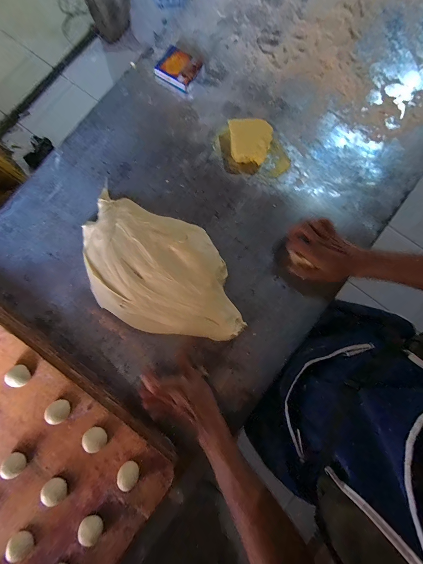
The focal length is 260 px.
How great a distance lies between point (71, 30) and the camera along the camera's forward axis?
165.9 cm

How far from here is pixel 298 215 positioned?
0.507 m

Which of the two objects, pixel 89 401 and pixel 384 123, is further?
pixel 384 123

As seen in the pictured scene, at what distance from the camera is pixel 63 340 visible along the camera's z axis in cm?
48.1

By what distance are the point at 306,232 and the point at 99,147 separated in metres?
0.452

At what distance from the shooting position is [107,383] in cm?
46.4

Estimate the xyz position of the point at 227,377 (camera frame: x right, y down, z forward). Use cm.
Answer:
(2.9, 17.3, 46.6)

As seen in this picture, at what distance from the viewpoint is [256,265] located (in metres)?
0.503

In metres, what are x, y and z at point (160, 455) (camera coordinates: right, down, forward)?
(-0.081, 0.276, 0.410)

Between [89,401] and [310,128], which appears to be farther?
[310,128]

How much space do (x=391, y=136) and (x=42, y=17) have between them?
2362 mm

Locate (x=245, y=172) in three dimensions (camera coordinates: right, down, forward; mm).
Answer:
(69, -220, 518)

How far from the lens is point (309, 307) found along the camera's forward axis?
0.478 metres

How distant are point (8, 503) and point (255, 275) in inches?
21.62

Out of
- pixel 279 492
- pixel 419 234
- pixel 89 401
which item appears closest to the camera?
pixel 279 492

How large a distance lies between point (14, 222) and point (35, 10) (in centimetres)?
217.2

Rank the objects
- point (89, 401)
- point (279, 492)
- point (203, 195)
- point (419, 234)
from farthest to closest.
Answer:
point (419, 234) → point (203, 195) → point (89, 401) → point (279, 492)

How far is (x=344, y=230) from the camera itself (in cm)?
50.7

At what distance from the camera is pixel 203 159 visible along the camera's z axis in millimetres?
526

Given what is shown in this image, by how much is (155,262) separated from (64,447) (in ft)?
1.084

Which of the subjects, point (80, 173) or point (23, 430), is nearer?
point (23, 430)

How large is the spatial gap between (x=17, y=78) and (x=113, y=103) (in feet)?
5.634

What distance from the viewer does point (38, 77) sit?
162.4 cm
